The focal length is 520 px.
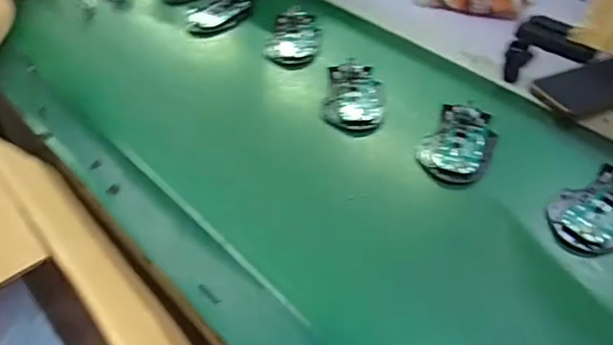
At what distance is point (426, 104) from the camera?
2.016 feet

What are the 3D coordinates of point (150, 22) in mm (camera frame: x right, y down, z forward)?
(-221, -213, 760)

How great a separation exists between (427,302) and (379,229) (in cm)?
8.8

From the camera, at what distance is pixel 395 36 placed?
0.730 m

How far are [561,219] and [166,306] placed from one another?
37.6cm

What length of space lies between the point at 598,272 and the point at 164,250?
38.6 centimetres

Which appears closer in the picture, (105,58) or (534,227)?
(534,227)

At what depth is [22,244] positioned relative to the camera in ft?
1.465

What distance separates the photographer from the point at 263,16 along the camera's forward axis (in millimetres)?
741

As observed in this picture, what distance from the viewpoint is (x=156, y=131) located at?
590 mm

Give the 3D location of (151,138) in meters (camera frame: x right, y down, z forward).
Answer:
(-0.170, -0.037, 0.582)

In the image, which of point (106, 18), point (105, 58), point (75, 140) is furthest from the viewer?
point (106, 18)

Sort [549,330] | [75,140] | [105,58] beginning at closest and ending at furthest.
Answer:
[549,330] → [75,140] → [105,58]

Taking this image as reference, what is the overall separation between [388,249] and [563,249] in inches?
6.52

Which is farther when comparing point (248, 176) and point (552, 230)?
point (248, 176)

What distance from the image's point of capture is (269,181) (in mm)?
560

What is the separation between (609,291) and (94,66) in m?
0.630

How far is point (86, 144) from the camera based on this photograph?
0.560 metres

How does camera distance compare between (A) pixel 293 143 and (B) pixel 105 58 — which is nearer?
(A) pixel 293 143

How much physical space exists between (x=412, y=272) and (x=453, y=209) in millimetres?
77

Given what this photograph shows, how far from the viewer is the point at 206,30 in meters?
0.730

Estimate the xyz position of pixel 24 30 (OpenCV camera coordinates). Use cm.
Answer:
(-38.0, -19.1, 72.7)

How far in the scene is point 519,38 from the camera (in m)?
0.701
